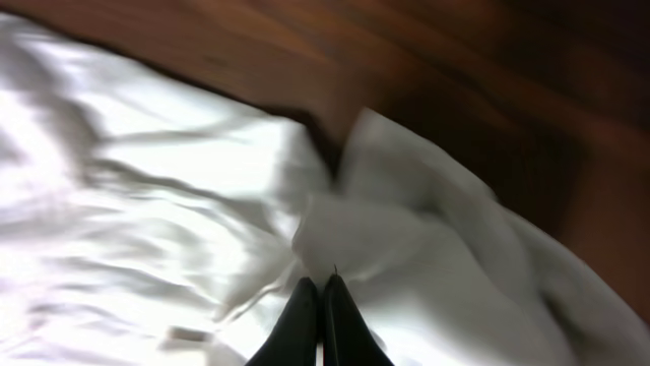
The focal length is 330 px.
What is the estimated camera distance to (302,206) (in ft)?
0.517

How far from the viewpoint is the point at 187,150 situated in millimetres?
164

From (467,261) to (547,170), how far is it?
6.7 centimetres

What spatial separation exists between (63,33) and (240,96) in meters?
0.099

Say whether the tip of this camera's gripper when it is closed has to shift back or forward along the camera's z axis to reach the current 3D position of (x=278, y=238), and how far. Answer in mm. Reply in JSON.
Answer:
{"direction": "forward", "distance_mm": 65}

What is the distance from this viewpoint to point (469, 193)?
146 mm

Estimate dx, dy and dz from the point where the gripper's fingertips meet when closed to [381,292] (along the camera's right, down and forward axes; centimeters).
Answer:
(2.5, 1.1, 4.2)

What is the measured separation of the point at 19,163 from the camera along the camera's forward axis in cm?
16.5

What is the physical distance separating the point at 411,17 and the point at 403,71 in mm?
25

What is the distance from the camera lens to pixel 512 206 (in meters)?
0.165

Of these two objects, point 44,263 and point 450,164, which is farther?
point 44,263

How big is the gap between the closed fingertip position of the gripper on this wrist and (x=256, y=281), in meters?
0.075

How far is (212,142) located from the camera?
6.42 inches

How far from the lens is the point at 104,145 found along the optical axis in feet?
0.538

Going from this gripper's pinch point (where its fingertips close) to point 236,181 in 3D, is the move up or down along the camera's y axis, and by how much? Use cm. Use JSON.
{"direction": "up", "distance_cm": 3.5}

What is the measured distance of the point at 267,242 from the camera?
0.525 feet

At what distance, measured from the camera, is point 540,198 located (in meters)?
0.164

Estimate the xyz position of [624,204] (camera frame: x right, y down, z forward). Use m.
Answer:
(0.149, 0.012, 0.161)

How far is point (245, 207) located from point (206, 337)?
0.234 feet

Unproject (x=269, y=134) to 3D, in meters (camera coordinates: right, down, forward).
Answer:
(-0.026, -0.023, 0.162)

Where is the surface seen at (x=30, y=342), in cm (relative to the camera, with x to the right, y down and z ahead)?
(-16.5, 9.1, 18.5)

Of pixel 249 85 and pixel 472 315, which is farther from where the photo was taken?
pixel 249 85

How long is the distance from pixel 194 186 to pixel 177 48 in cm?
7.1

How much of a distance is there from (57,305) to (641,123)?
1.014 feet

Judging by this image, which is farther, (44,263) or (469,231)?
(44,263)
